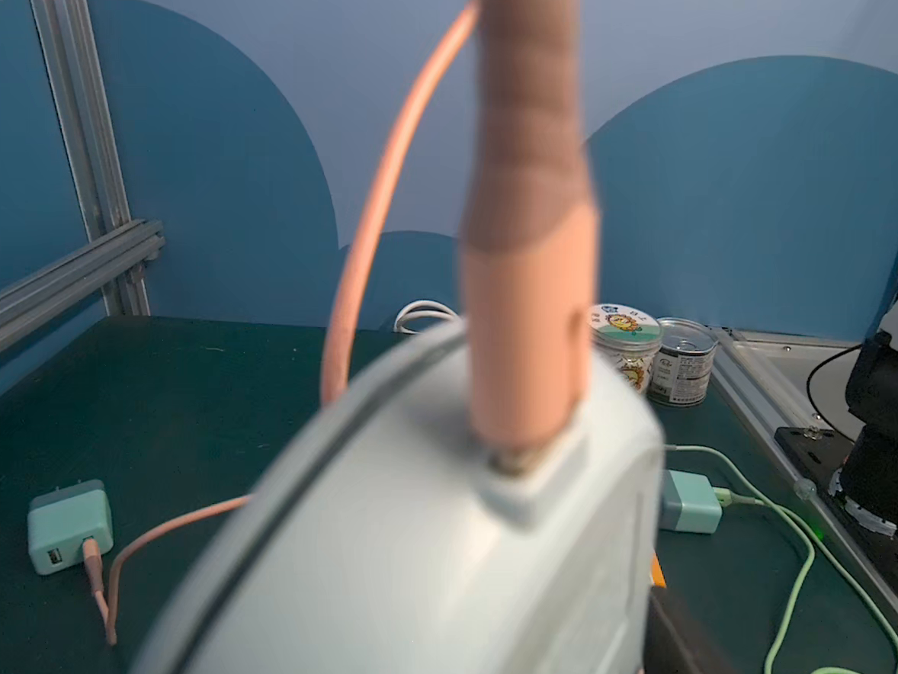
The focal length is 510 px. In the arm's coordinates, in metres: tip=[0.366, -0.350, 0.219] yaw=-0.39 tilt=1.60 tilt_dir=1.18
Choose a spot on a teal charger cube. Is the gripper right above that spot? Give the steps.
Teal charger cube: pixel (69, 515)
Spot straight below the gripper: below the image
Gap right in the image ≈ -0.242 m
Gap up in the image ≈ 0.174 m
Image right, in the arm's axes = (cos(yaw), sin(yaw)) = (cos(-0.39), sin(-0.39)) = (0.925, -0.380)
Image up, in the arm's axes = (-sin(yaw), cos(yaw)) = (0.380, 0.925)
Move = gap right · image right + gap up · image up = -0.242 · (0.925, -0.380) + 0.174 · (0.380, 0.925) = (-0.158, 0.253) m
New position = tip + move = (0.366, -0.350) + (-0.158, 0.253) = (0.208, -0.097) m
Distance to move = √((-0.158)² + 0.253²) = 0.298 m
Lined up (within 0.02 m)? 0.298 ≥ 0.02, so no
